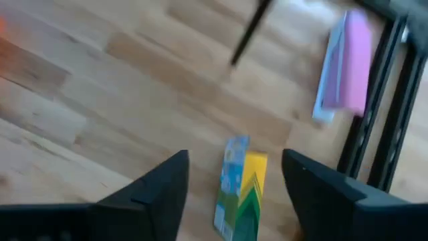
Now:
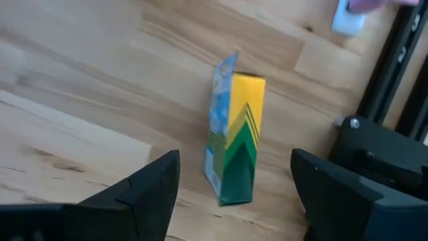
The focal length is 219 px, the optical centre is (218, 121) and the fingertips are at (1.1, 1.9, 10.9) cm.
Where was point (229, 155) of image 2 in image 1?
[241, 210]
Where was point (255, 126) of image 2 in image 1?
[260, 190]
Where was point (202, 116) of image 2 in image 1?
[213, 176]
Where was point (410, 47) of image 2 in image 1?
[366, 137]
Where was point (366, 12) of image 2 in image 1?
[335, 109]
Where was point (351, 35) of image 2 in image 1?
[325, 123]
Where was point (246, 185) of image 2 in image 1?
[252, 237]
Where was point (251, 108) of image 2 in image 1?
[257, 176]
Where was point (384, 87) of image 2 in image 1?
[351, 163]
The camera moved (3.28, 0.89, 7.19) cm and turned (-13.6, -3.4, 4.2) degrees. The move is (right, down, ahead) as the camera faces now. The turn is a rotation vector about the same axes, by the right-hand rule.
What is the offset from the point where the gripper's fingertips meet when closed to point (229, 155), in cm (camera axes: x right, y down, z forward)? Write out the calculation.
Match in image 1: (241, 210)
Lens distortion: small
Corrected for the turn = (241, 210) rotated by (13.6, 3.4, -4.2) degrees = (257, 152)
Disparity in x = 257 - 229 = 28 px
Pixels from centre = 257 - 218 = 39 px
Depth = (focal length * move right - pixels from centre * move ahead) / disparity = (219 * 3.28 - 39 * 7.19) / 28 = (718.32 - 280.41) / 28 = 437.91 / 28 = 15.6 cm
Right of the camera = (x - centre x) * depth / focal length = (229 - 218) * 15.6 / 219 = 0.8 cm
Down from the camera = (y - centre y) * depth / focal length = (155 - 121) * 15.6 / 219 = 2.4 cm
Offset = (right, down, depth) - fingertips = (0.8, 2.4, 15.6) - (1.1, 1.9, 10.9) = (-0.3, 0.5, 4.7) cm
Is that point where the fingertips would close? no
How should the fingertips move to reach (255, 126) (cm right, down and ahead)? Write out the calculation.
Match in image 1: (260, 190)
Lens distortion: small
Corrected for the turn = (260, 190) rotated by (13.6, 3.4, -4.2) degrees = (275, 133)
Disparity in x = 275 - 255 = 20 px
Pixels from centre = 275 - 218 = 57 px
Depth = (focal length * move right - pixels from centre * move ahead) / disparity = (219 * 3.28 - 57 * 7.19) / 20 = (718.32 - 409.83) / 20 = 308.49 / 20 = 15.4 cm
Right of the camera = (x - centre x) * depth / focal length = (255 - 218) * 15.4 / 219 = 2.6 cm
Down from the camera = (y - centre y) * depth / focal length = (126 - 121) * 15.4 / 219 = 0.4 cm
Offset = (right, down, depth) - fingertips = (2.6, 0.4, 15.4) - (1.1, 1.9, 10.9) = (1.5, -1.5, 4.5) cm
Is that point where the fingertips would close? no
